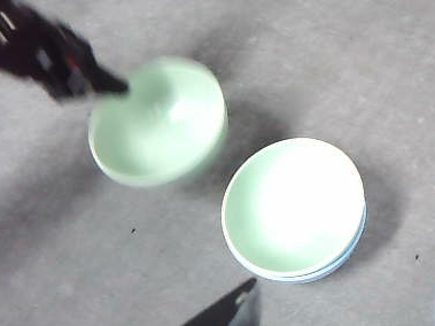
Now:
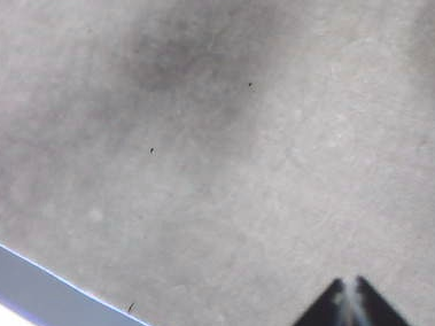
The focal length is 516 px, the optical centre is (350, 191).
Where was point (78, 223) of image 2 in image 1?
[44, 296]
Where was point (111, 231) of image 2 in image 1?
[78, 307]
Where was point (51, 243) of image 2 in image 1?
[11, 314]
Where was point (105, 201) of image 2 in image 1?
[76, 276]
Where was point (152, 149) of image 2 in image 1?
[132, 229]
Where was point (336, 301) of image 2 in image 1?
on the gripper
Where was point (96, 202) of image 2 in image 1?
[67, 276]
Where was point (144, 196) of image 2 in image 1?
[117, 275]
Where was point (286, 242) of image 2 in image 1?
out of view
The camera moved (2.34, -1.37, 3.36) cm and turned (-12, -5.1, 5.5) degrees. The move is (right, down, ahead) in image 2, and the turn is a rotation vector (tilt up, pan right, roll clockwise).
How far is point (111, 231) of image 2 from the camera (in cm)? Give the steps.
In image 1: (78, 307)
Lens distortion: small
Without the rotation = (78, 307) rotated by (12, 5.1, -5.5) degrees = (147, 216)
Parallax in x = 147 − 111 = 36 px
Pixels from centre = 147 − 350 = -203 px
Depth = (focal length × move right − pixels from centre × move ahead) ÷ parallax = (516 × 2.34 − (-203) × 3.36) ÷ 36 = (1207.44 − (-682.08)) ÷ 36 = 1889.52 ÷ 36 = 52.5 cm
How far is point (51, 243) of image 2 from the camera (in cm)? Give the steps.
In image 1: (11, 314)
Lens distortion: small
Without the rotation = (11, 314) rotated by (12, 5.1, -5.5) degrees = (90, 227)
Parallax in x = 90 − 51 = 39 px
Pixels from centre = 90 − 350 = -260 px
Depth = (focal length × move right − pixels from centre × move ahead) ÷ parallax = (516 × 2.34 − (-260) × 3.36) ÷ 39 = (1207.44 − (-873.6)) ÷ 39 = 2081.04 ÷ 39 = 53.4 cm
